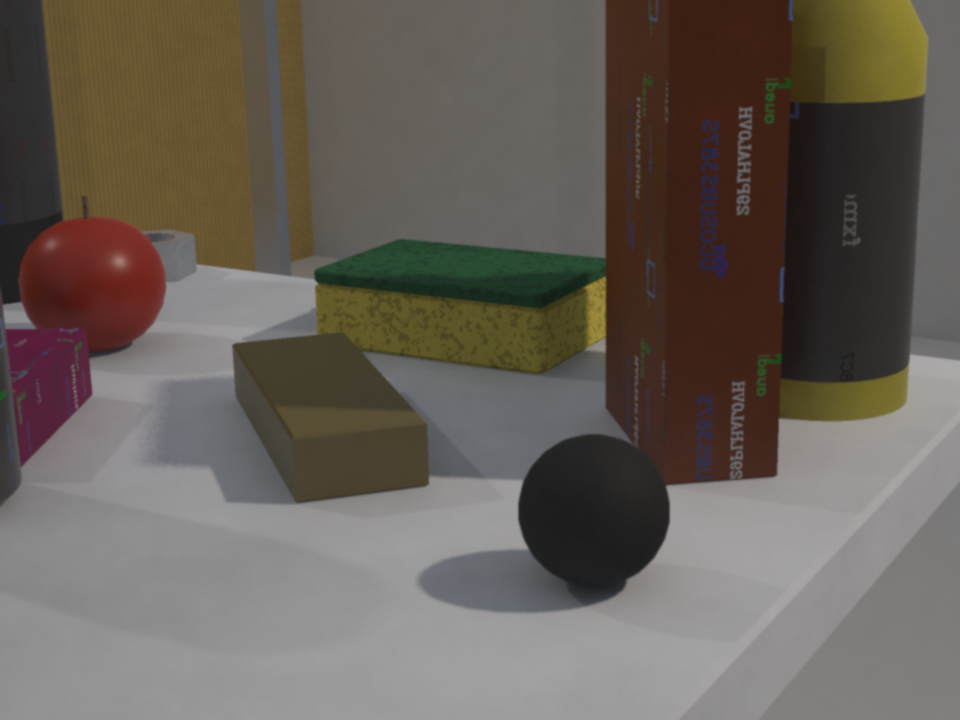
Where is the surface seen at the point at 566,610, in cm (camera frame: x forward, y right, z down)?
(42.3, 2.4, 6.8)

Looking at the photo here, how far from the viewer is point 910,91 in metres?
0.547

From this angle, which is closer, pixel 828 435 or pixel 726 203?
pixel 726 203

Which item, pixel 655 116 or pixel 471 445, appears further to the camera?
pixel 471 445

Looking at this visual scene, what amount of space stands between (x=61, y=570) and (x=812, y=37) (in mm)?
306

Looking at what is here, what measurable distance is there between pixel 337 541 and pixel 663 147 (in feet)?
0.522

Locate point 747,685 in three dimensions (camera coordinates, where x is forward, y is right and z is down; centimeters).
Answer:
(40.8, 7.1, 8.6)

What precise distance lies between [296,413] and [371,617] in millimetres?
116

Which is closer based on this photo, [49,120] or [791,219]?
[791,219]

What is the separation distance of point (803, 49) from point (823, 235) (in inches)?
2.60

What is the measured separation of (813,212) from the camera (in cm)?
55.2

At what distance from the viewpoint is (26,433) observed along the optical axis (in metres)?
0.546

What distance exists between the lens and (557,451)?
0.428 m

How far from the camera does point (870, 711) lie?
214.0cm

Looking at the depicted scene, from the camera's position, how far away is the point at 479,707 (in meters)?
0.373

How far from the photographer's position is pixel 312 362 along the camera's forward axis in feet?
1.899

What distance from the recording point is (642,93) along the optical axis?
506 mm

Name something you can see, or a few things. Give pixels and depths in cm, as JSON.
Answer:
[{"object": "sponge", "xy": [465, 304], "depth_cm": 64.4}, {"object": "ball", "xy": [594, 510], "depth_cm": 41.4}]
